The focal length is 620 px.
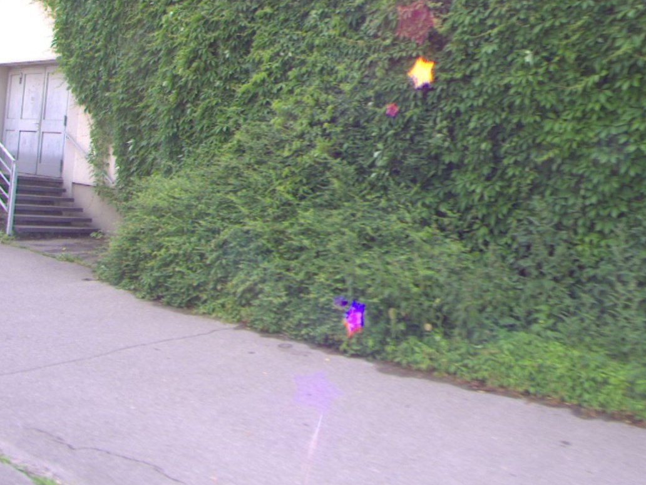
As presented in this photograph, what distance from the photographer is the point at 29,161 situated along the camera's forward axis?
1366 centimetres

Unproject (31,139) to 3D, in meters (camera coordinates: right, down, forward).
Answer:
(-6.23, -2.14, 13.61)

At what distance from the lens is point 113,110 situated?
1043cm

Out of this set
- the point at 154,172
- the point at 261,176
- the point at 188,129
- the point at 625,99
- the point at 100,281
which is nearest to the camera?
the point at 625,99

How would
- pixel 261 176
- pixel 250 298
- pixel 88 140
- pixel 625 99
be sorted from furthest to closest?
1. pixel 88 140
2. pixel 261 176
3. pixel 250 298
4. pixel 625 99

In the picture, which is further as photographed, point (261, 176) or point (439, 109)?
point (261, 176)

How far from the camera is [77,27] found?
37.4 feet

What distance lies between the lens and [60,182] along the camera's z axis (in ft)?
39.5

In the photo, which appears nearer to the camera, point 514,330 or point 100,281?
point 514,330

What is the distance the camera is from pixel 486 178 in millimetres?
6006

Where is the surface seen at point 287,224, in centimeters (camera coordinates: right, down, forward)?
(-37, -18, 644)

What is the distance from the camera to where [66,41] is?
11.7 metres

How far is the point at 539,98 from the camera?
18.3 ft

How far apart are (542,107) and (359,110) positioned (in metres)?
2.02

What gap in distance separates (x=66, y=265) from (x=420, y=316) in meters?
5.28

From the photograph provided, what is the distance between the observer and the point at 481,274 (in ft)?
16.4

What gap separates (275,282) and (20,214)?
6537 millimetres

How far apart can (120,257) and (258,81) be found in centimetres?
259

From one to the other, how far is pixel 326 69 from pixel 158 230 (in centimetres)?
262

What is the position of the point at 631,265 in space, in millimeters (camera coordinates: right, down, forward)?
(2602, 190, 5075)

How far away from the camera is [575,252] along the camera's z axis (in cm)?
561

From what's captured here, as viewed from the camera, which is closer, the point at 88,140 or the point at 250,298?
the point at 250,298

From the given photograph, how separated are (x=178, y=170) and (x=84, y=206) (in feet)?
15.6
